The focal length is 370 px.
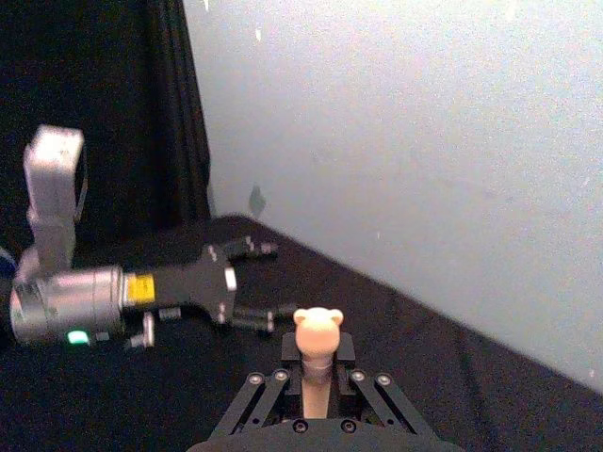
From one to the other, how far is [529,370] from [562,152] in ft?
0.762

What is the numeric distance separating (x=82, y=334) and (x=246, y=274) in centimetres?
32.3

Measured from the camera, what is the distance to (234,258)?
36.7 cm

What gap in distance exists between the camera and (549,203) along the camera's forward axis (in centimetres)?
37.1

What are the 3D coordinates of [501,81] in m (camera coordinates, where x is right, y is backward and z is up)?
(0.206, -0.375, 0.148)

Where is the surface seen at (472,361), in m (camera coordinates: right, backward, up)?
(0.195, -0.414, -0.152)

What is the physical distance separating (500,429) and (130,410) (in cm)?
35.0

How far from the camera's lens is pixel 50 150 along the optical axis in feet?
0.684

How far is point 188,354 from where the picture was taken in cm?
43.4

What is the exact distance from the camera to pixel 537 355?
16.47 inches

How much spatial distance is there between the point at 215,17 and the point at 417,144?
1.729 feet

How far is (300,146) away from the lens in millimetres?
646

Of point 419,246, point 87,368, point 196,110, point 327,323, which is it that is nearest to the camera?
point 327,323

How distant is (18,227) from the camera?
771 mm

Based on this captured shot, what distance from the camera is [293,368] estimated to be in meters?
0.139

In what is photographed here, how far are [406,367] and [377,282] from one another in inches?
6.86

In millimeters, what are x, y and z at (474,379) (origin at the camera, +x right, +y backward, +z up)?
(186, -390, -162)

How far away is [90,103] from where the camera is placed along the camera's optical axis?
78.4cm

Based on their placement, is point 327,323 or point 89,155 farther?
point 89,155

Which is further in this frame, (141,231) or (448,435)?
(141,231)

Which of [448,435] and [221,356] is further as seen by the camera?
[221,356]

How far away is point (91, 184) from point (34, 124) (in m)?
0.158

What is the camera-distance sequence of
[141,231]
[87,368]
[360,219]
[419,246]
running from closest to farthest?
1. [87,368]
2. [419,246]
3. [360,219]
4. [141,231]
